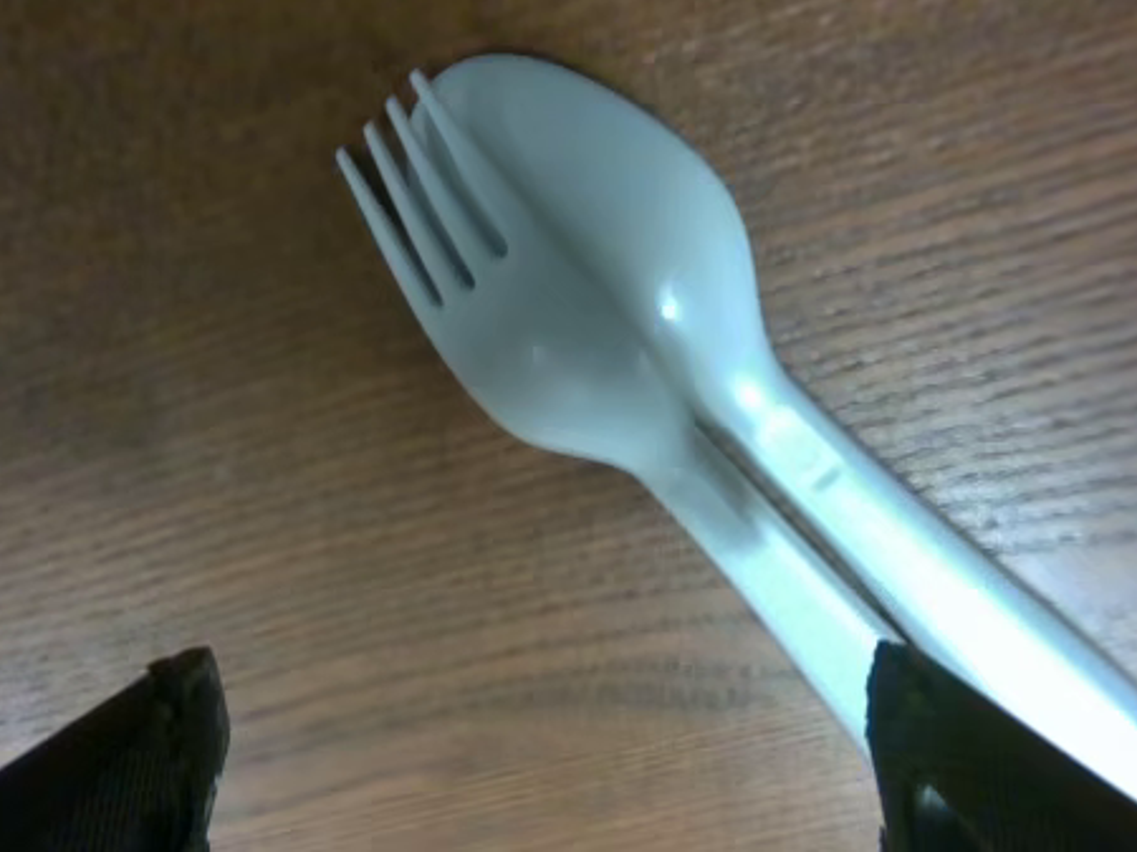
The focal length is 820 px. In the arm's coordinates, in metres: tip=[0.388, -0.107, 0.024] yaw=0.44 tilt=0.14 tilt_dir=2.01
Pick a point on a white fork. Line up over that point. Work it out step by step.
White fork: pixel (536, 342)
Spot straight below the gripper: (526, 565)
Offset right in the image ≈ 0.002 m
Offset up in the image ≈ 0.037 m
Image right, in the arm's axes = (cos(yaw), sin(yaw)) = (cos(0.44), sin(0.44)) = (0.905, 0.426)
Image up, in the arm's axes = (-sin(yaw), cos(yaw)) = (-0.426, 0.905)
Move = offset right × image right + offset up × image up = 0.002 × (0.905, 0.426) + 0.037 × (-0.426, 0.905) = (-0.014, 0.034) m
Target = tip + move = (0.388, -0.107) + (-0.014, 0.034) = (0.374, -0.073) m
Length of the move = √((-0.014)² + 0.034²) = 0.037 m
Lined up to begin with (within 0.02 m)? 0.037 ≥ 0.02, so no
